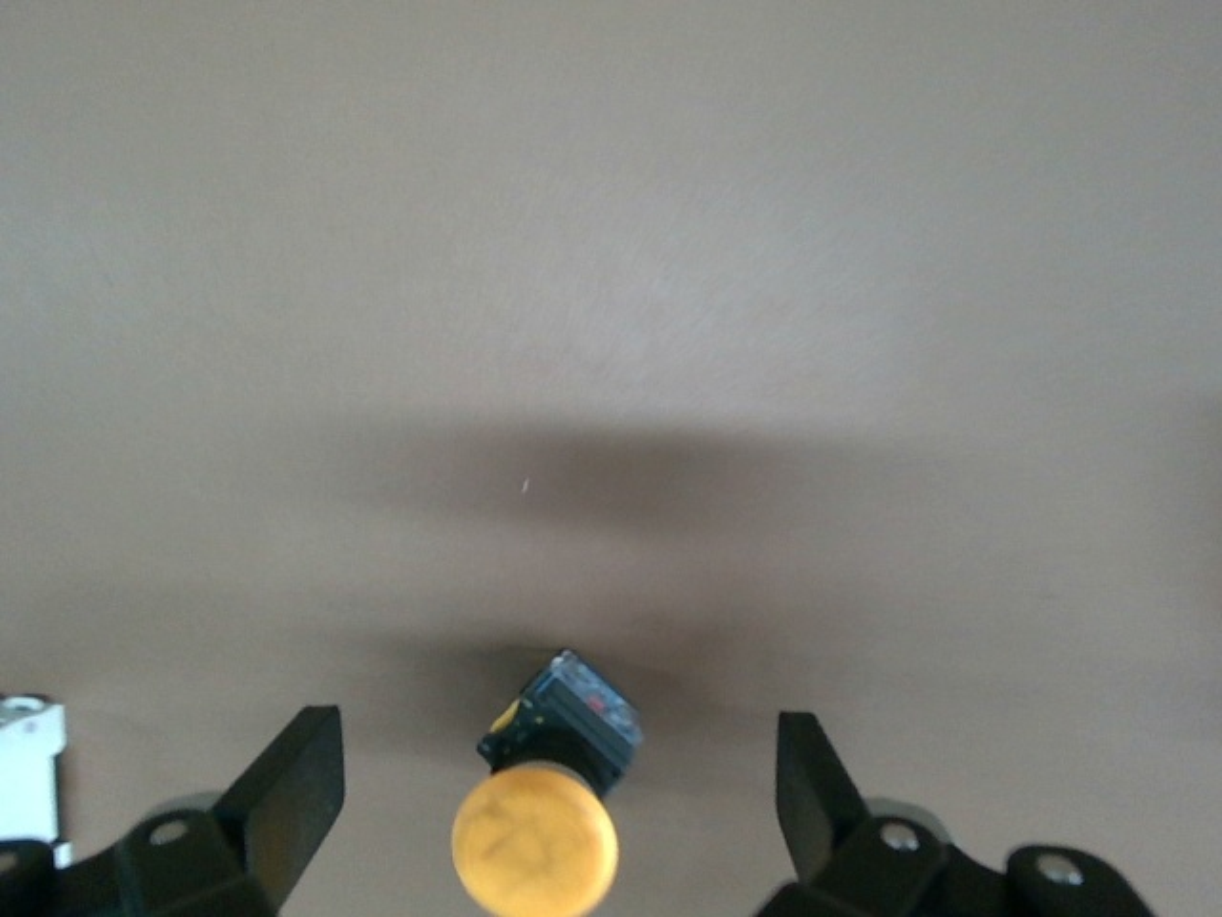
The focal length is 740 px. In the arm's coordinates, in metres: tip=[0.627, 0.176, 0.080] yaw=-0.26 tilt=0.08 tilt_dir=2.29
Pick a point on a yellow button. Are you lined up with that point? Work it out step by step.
Yellow button: at (537, 837)
Going straight down, the gripper lands at: (598, 623)
Offset right in the picture ≈ -0.007 m
Offset up in the picture ≈ -0.025 m
Picture right, in the arm's axes = (cos(yaw), sin(yaw)) = (cos(-0.26), sin(-0.26)) = (0.966, -0.257)
Picture up, in the arm's axes = (-sin(yaw), cos(yaw)) = (0.257, 0.966)
Move = offset right × picture right + offset up × picture up = -0.007 × (0.966, -0.257) + (-0.025) × (0.257, 0.966) = (-0.013, -0.022) m
Goal = tip + move = (0.627, 0.176) + (-0.013, -0.022) = (0.614, 0.154) m
Length of the move = √((-0.013)² + (-0.022)²) = 0.026 m
Lined up (within 0.02 m)? 0.026 ≥ 0.02, so no
